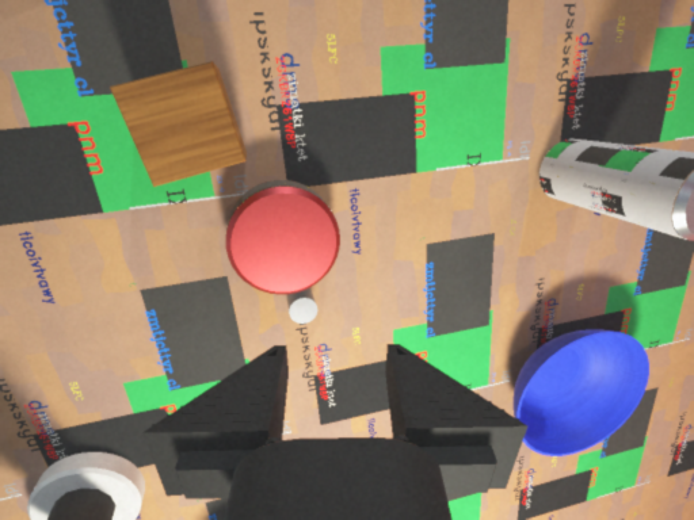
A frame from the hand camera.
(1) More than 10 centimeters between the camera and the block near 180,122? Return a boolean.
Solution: true
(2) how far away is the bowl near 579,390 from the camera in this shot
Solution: 46.8 centimeters
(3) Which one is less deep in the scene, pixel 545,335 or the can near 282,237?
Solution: the can near 282,237
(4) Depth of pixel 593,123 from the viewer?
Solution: 36.0 centimeters
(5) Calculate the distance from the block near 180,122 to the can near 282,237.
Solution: 10.1 centimeters
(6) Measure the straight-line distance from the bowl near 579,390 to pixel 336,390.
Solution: 28.7 centimeters
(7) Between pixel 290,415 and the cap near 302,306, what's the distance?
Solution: 13.5 centimeters
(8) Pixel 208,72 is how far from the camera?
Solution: 23.0 centimeters
